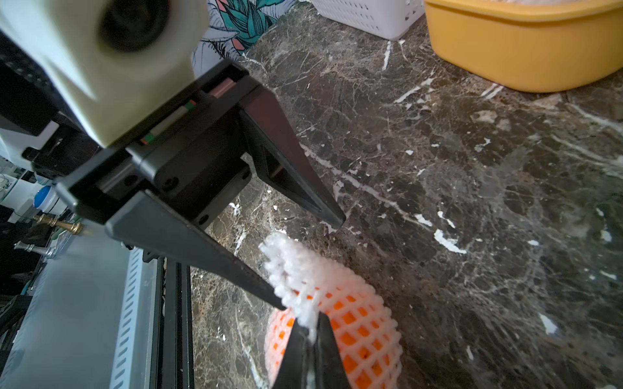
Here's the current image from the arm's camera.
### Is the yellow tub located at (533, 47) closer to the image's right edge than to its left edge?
Yes

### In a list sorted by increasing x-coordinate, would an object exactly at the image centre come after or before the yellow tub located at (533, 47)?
Before

